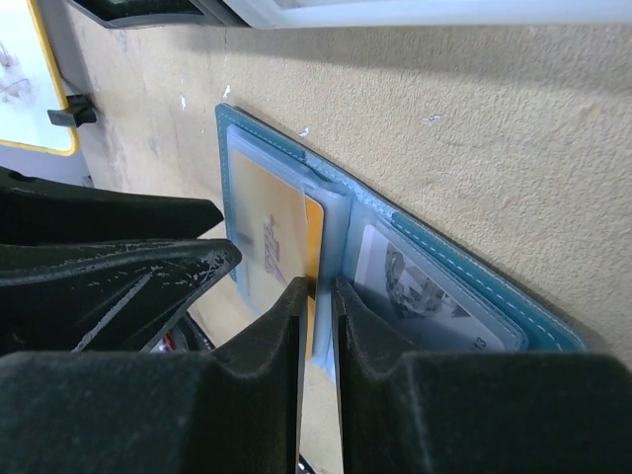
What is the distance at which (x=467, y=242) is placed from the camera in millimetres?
102

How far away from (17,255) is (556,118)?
0.153m

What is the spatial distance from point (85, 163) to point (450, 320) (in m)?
0.668

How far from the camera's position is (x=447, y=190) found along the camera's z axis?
100 millimetres

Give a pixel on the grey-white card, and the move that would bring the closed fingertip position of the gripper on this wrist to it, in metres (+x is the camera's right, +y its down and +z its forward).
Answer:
(415, 286), offset (0.028, -0.003, -0.037)

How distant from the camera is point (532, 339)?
0.091m

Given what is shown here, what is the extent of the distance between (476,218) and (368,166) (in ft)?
0.123

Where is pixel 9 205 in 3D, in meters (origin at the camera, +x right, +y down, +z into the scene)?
(-0.120, -0.014, 0.147)

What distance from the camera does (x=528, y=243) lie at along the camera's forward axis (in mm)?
88

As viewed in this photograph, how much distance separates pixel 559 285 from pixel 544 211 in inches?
0.69

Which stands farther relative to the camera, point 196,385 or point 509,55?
point 509,55

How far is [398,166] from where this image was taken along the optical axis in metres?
0.110

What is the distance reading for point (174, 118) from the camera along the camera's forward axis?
22.9 cm

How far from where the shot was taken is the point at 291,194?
0.140 metres

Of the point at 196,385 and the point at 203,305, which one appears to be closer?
the point at 196,385

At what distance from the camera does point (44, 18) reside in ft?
1.088

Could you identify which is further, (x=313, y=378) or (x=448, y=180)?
(x=313, y=378)

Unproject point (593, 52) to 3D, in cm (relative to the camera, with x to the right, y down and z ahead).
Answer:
(4.7, -3.3, 6.7)
